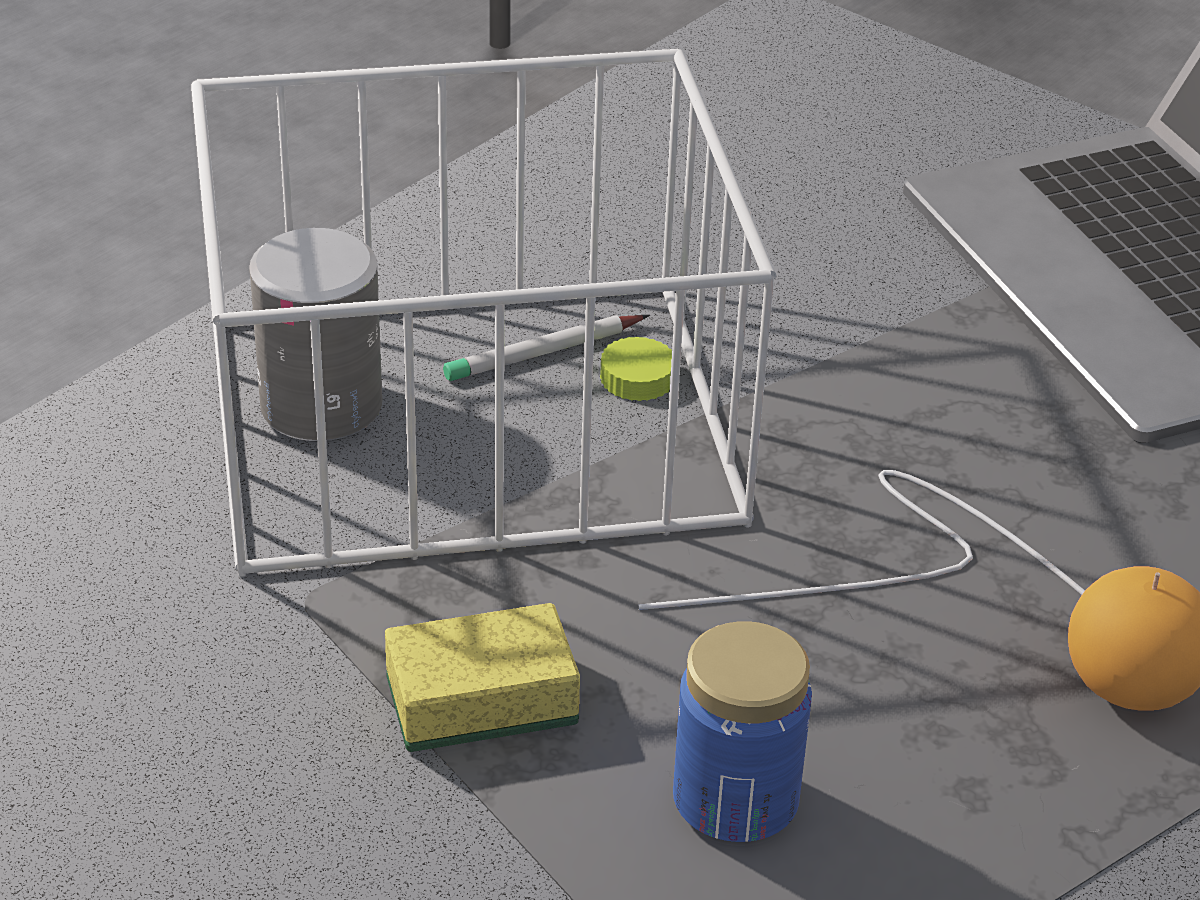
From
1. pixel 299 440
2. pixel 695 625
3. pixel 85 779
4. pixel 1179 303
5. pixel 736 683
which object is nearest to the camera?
pixel 736 683

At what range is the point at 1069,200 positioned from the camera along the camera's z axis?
63.84 inches

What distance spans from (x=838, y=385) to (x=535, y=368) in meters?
0.190

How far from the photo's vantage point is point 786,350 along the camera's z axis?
1501mm

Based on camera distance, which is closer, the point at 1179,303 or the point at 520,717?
the point at 520,717

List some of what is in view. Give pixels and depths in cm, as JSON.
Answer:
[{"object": "can", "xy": [344, 341], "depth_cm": 136.7}, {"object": "cap", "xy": [636, 368], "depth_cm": 145.5}]

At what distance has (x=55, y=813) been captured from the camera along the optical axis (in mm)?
1179

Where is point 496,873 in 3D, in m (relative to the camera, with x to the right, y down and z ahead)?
(-0.051, 0.208, 1.157)

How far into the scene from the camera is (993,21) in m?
3.213

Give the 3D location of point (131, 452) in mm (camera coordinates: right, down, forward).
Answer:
(-279, 1, 1402)

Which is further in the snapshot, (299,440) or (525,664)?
(299,440)

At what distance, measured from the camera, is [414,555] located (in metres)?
1.329

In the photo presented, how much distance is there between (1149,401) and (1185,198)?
24.0 centimetres

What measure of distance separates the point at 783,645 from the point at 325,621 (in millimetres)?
282

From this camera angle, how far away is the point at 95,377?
1.458m

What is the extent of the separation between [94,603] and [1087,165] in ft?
2.535

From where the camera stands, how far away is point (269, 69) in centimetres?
305.5

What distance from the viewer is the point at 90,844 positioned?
3.818ft
